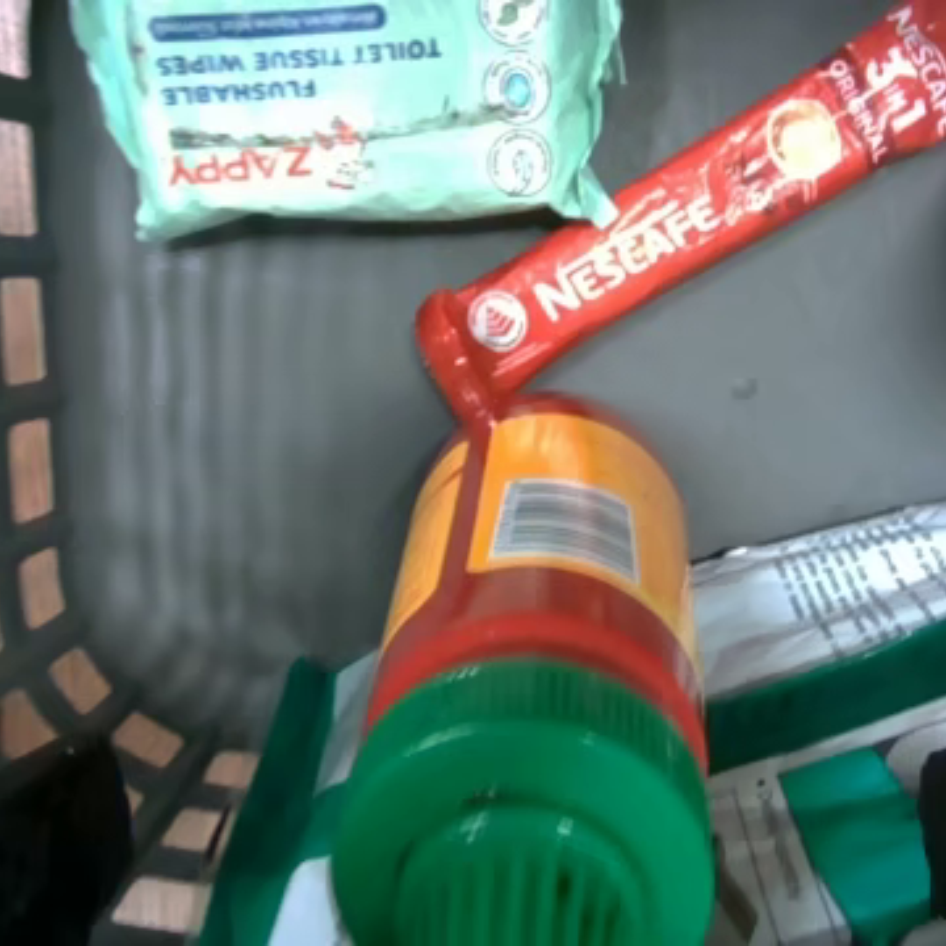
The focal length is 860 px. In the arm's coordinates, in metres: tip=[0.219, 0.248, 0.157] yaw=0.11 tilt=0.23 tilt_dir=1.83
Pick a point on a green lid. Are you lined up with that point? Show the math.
Green lid: pixel (526, 826)
Going straight down, the gripper lands at: (530, 776)
Gap right in the picture ≈ 0.001 m
Gap up in the picture ≈ -0.004 m
Picture right, in the arm's axes = (cos(yaw), sin(yaw)) = (cos(0.11), sin(0.11)) = (0.994, 0.110)
Picture up, in the arm's axes = (-sin(yaw), cos(yaw)) = (-0.110, 0.994)
Move = gap right × picture right + gap up × picture up = 0.001 × (0.994, 0.110) + (-0.004) × (-0.110, 0.994) = (0.001, -0.004) m
New position = tip + move = (0.219, 0.248) + (0.001, -0.004) = (0.220, 0.244) m
Length of the move = √(0.001² + (-0.004)²) = 0.004 m
Lined up (within 0.02 m)? 0.004 < 0.02, so yes
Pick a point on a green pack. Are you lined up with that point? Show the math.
Green pack: pixel (405, 109)
Going straight down, the gripper lands at: (530, 776)
Gap right in the picture ≈ -0.032 m
Gap up in the picture ≈ 0.088 m
Picture right, in the arm's axes = (cos(yaw), sin(yaw)) = (cos(0.11), sin(0.11)) = (0.994, 0.110)
Picture up, in the arm's axes = (-sin(yaw), cos(yaw)) = (-0.110, 0.994)
Move = gap right × picture right + gap up × picture up = -0.032 × (0.994, 0.110) + 0.088 × (-0.110, 0.994) = (-0.041, 0.084) m
New position = tip + move = (0.219, 0.248) + (-0.041, 0.084) = (0.178, 0.332) m
Length of the move = √((-0.041)² + 0.084²) = 0.093 m
Lined up (within 0.02 m)? 0.093 ≥ 0.02, so no
